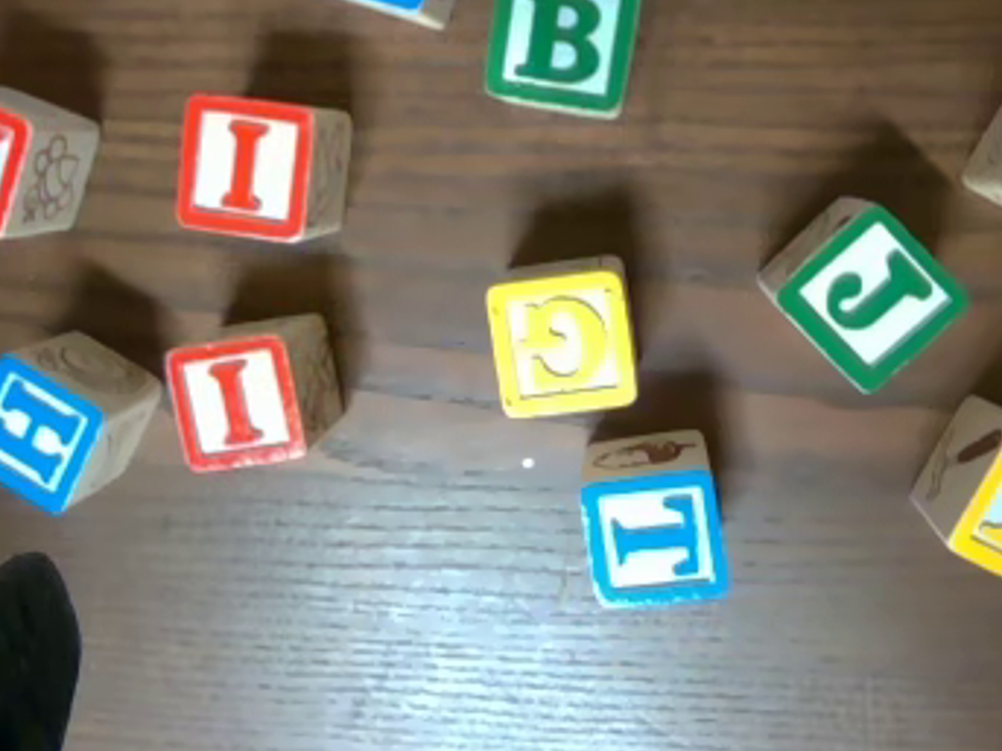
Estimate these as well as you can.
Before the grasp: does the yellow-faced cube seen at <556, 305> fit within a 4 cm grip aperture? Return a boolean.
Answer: true
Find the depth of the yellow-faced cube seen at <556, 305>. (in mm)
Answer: 209 mm, roughly.
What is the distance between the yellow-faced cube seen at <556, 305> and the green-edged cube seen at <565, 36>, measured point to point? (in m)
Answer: Around 0.058 m.
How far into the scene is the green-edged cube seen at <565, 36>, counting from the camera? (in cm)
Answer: Close to 20.2 cm.
